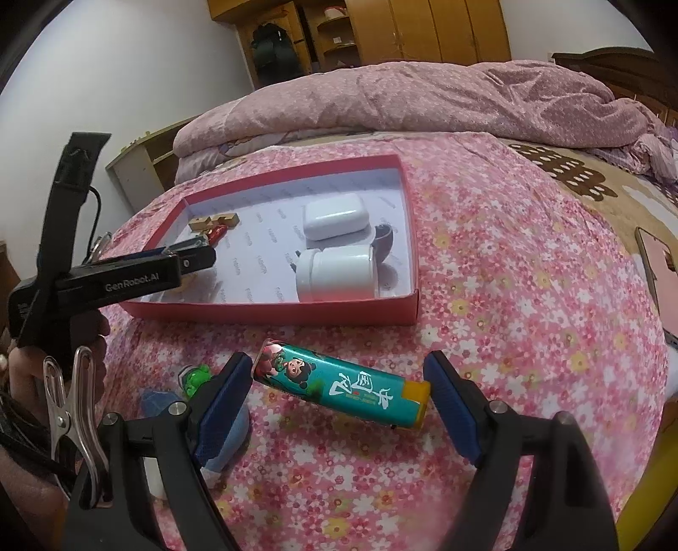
Seen from the camera, the teal lighter at (339, 382) lies at a depth of 10.4cm.
The estimated depth of the pink flowered bedspread at (486, 254) from the camera is 15.2cm.
From the viewpoint of this photo, the surface at (139, 320) is 21.0cm away.
The Euclidean distance from the pink flowered bedspread at (486, 254) to the box at (270, 311) measures 14.3cm.
Of the surface at (394, 291) and the surface at (338, 107), the shallower in depth is the surface at (394, 291).
Measured point to point, the surface at (387, 209) and the teal lighter at (339, 382) are 16.8cm apart.
The camera sees the surface at (387, 209) at a depth of 22.5cm.
The box at (270, 311) is at a depth of 15.2cm.
